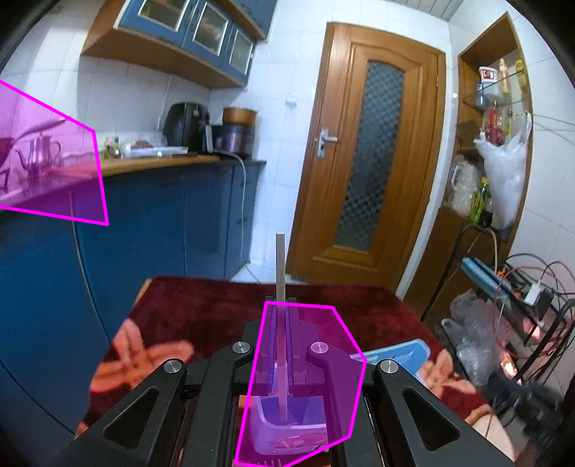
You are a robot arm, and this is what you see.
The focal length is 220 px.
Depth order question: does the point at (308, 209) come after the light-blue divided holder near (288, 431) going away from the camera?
Yes

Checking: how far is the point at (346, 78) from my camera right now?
101.9 centimetres

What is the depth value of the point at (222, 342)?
29.3 centimetres

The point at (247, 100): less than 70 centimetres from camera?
No

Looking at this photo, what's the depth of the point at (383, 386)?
5.7 centimetres

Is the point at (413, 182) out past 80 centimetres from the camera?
Yes

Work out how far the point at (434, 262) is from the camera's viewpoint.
105.3 centimetres

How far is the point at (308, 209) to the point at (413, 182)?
71.1 centimetres

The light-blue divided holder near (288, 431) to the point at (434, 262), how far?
127.3 centimetres

